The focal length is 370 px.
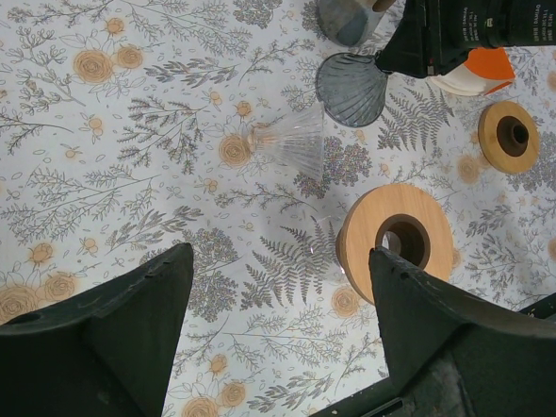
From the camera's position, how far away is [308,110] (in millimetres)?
489

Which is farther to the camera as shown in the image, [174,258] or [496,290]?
[496,290]

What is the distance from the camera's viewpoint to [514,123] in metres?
0.585

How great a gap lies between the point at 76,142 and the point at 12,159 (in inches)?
2.44

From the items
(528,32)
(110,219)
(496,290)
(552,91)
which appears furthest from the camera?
(552,91)

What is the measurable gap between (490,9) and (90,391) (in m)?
0.382

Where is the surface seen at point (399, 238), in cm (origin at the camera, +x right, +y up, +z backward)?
(12.2, -3.0, -36.8)

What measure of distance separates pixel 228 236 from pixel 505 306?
0.445 metres

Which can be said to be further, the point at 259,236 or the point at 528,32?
the point at 259,236

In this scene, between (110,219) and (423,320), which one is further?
(110,219)

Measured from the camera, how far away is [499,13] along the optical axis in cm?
30.3

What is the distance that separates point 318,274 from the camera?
1.536 ft

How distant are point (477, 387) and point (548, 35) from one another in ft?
1.094

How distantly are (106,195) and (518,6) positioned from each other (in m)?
0.426

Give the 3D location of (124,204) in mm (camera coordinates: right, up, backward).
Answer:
(-168, 5, -406)

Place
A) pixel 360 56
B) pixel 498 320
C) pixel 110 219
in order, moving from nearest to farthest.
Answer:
pixel 498 320, pixel 110 219, pixel 360 56

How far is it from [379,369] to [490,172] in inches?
13.95

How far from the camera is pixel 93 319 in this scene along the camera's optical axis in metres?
0.074

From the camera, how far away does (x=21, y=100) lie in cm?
38.4

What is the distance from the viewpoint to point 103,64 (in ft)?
1.358

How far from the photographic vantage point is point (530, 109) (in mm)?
624

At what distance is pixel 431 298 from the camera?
0.088 metres

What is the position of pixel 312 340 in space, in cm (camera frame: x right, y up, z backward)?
(4.3, -16.3, -45.6)
